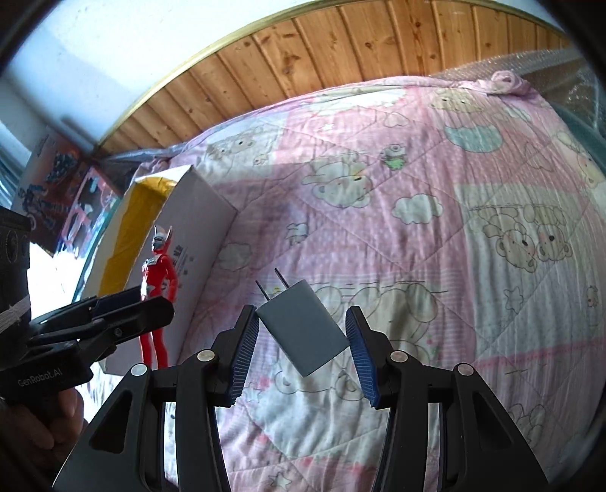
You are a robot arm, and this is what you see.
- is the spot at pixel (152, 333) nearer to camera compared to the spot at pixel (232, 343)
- no
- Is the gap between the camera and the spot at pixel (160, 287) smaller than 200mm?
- yes
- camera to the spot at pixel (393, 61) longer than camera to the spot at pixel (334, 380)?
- yes
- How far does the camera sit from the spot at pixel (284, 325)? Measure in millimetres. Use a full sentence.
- Measured from the camera, the spot at pixel (284, 325) is 108mm away.
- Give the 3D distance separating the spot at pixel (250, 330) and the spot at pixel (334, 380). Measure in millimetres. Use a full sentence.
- The direct distance between the spot at pixel (250, 330) and the spot at pixel (334, 380) works out to 156mm.
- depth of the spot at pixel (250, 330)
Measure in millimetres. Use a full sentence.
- The range from the camera to the spot at pixel (250, 330) is 103mm.
